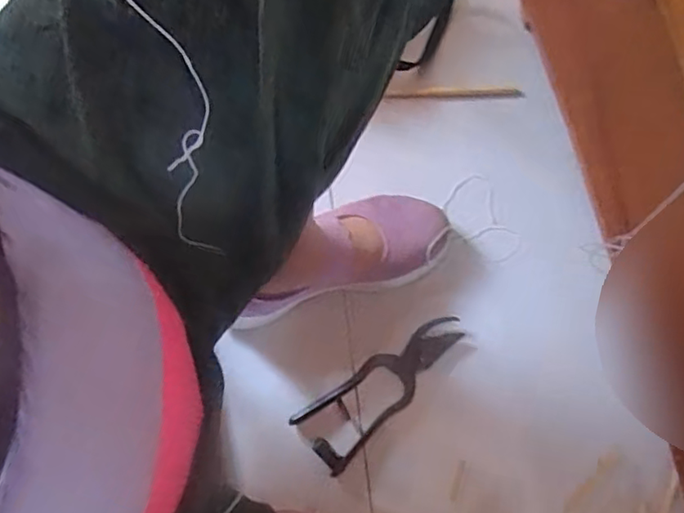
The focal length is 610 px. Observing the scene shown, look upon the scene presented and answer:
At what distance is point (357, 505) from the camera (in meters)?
0.579

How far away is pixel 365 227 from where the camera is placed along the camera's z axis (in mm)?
612

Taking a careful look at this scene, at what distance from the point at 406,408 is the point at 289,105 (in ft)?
1.297

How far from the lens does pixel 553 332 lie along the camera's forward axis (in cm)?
61.7

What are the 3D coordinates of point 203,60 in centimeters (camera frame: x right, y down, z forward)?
(-6.4, -9.0, 28.7)

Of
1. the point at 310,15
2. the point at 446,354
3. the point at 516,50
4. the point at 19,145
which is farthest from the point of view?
the point at 516,50

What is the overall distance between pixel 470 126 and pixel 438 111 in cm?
4.3

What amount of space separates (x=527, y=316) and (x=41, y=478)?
19.23 inches

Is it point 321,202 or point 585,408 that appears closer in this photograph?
point 585,408

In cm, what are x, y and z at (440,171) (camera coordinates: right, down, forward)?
(11.2, -9.6, 68.9)

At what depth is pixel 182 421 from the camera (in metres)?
0.332

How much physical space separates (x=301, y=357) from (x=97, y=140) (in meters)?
0.507

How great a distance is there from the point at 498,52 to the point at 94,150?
0.558 meters

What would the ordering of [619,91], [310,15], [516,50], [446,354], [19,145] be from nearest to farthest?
1. [310,15]
2. [19,145]
3. [619,91]
4. [446,354]
5. [516,50]

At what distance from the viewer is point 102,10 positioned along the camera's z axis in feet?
0.934

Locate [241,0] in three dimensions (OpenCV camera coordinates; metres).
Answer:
(-0.043, -0.110, 0.265)

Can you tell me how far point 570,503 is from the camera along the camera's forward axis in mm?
566

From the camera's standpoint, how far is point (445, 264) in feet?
2.176

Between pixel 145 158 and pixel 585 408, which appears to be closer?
pixel 145 158

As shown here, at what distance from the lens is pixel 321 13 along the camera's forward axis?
0.279m

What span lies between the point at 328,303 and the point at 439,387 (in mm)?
192

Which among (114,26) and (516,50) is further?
(516,50)

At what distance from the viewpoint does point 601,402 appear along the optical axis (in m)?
0.594
